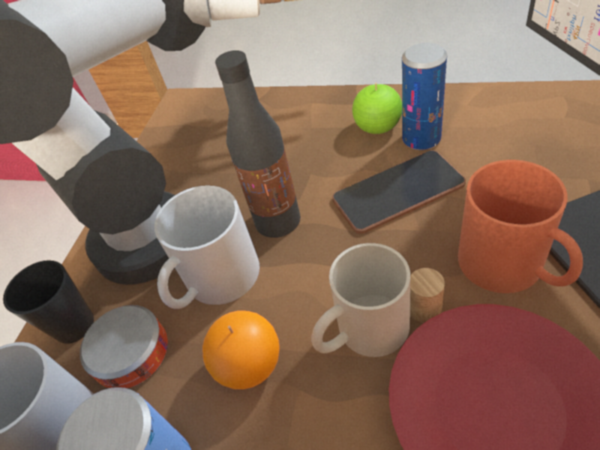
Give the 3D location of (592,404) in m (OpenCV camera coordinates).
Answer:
(0.250, 0.154, 0.424)

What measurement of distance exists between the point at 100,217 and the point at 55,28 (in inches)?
7.20

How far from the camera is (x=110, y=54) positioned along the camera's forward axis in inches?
21.22

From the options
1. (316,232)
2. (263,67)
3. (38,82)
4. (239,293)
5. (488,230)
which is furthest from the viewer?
(263,67)

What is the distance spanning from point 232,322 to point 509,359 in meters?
0.264

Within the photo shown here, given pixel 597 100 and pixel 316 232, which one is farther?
pixel 597 100

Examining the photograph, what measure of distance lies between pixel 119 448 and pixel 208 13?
1.729 ft

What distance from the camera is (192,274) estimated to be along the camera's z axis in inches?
20.65

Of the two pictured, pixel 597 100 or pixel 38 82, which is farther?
pixel 597 100

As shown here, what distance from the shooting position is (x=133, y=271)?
1.907 feet

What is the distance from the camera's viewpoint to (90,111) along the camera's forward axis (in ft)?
1.615

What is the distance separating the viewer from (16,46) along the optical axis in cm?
38.5

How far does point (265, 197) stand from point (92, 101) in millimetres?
2291

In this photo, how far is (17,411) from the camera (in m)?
0.492

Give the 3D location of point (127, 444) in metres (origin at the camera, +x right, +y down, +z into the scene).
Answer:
(-0.128, 0.162, 0.366)

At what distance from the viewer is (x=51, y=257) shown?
1854mm

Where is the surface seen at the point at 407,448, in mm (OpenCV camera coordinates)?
(91, 188, 419)

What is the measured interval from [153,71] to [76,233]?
70.8 centimetres

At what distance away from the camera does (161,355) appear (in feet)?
1.716

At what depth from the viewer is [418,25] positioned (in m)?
2.507

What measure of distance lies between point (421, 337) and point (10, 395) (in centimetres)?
40.3

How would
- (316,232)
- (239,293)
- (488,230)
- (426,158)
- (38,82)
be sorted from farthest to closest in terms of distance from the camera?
(426,158) → (316,232) → (239,293) → (488,230) → (38,82)
